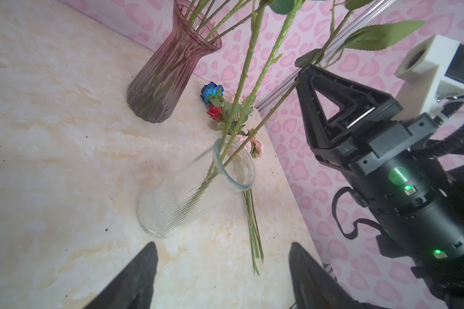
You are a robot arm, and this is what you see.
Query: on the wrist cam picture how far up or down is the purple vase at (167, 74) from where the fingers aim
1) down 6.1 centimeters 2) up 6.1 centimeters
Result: 2)
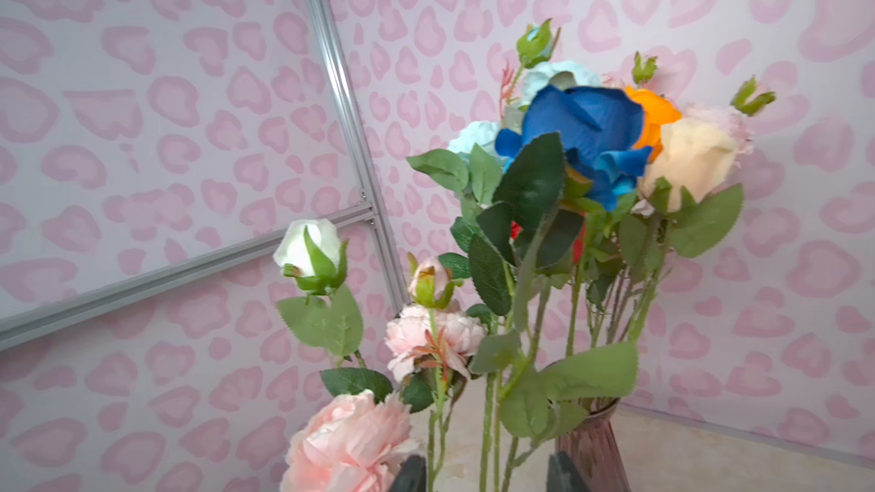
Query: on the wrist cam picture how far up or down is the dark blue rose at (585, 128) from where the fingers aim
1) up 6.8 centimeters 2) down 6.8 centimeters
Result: 1)
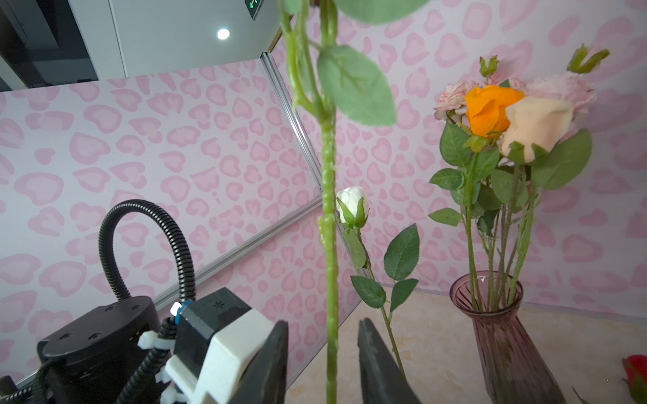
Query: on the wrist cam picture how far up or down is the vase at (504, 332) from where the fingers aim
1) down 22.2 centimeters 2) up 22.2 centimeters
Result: 1)
